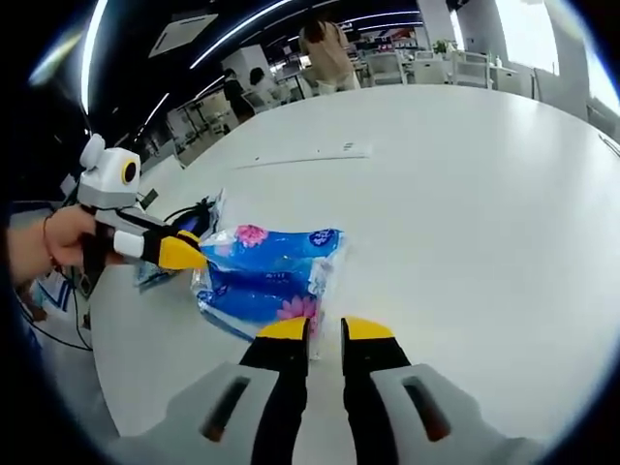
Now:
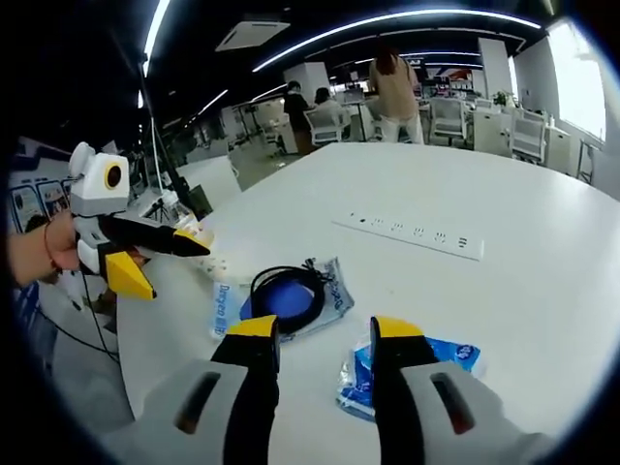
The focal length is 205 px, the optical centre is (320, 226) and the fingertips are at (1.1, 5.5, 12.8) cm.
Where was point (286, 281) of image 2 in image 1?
[188, 218]
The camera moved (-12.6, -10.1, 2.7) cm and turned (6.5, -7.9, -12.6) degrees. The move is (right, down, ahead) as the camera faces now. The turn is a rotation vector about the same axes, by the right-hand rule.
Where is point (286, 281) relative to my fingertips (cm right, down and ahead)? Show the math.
In image 1: (188, 218)
Lens distortion: too large to triangulate
Depth by eye ≈ 29.6 cm
Right of the camera ≈ -5.2 cm
Down from the camera ≈ 8.3 cm
Offset = (right, down, depth) - fingertips = (-5.2, 8.3, 29.6) - (1.1, 5.5, 12.8) = (-6.3, 2.8, 16.8) cm
Would closing now pinch that exact spot? no
